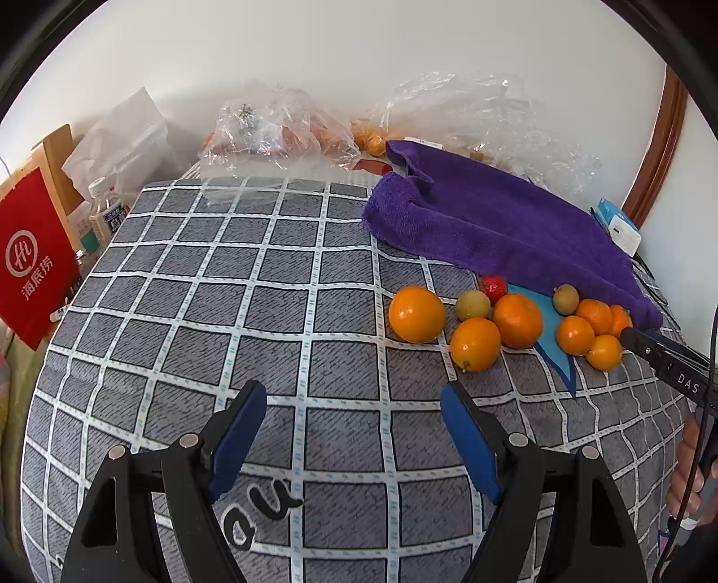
Pushing the smooth round orange near [417, 314] to the purple towel near [460, 211] moves it, in depth from the camera, farther
Toward the smooth round orange near [417, 314], the purple towel near [460, 211] must move in the image in this vertical direction: down.
